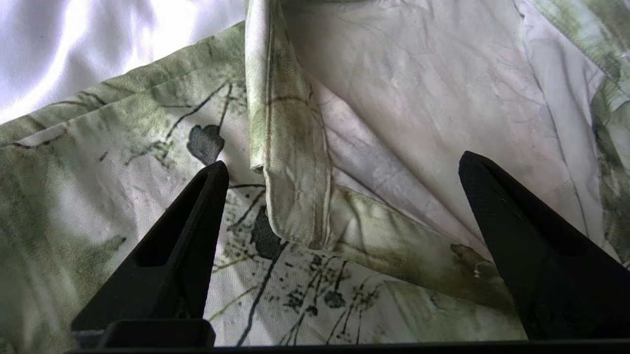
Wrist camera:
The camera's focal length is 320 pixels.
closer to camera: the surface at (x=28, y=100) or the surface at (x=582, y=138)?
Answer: the surface at (x=28, y=100)
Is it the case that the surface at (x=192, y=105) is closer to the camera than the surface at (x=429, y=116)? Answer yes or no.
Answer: yes
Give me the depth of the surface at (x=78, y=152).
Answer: 11.6 cm
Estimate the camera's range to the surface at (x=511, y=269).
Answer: 9.6 cm
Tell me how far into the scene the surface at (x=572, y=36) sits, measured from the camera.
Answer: 21.5 cm
